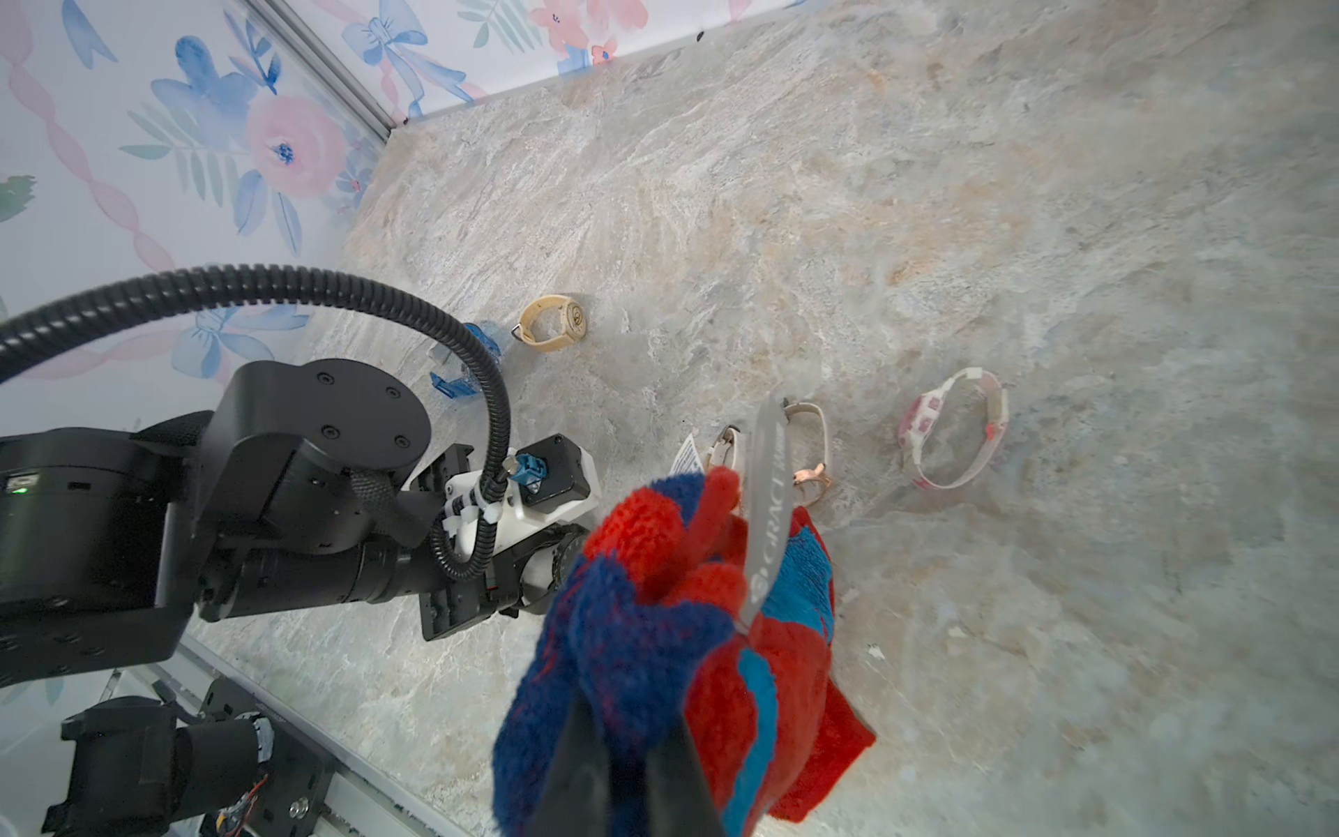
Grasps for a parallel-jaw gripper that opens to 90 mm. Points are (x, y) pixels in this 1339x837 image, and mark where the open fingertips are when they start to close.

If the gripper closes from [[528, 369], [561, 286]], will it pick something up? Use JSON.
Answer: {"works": true}

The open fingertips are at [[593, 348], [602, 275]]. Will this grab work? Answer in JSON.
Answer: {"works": false, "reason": "misses"}

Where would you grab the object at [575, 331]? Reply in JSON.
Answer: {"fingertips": [[540, 367], [566, 289]]}

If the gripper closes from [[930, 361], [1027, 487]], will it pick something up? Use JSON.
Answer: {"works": true}

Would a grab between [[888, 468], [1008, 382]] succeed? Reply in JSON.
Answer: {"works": true}

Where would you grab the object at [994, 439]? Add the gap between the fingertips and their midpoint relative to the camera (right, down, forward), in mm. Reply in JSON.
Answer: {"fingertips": [[914, 387], [999, 484]], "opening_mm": 69, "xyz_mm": [188, 8, 280]}

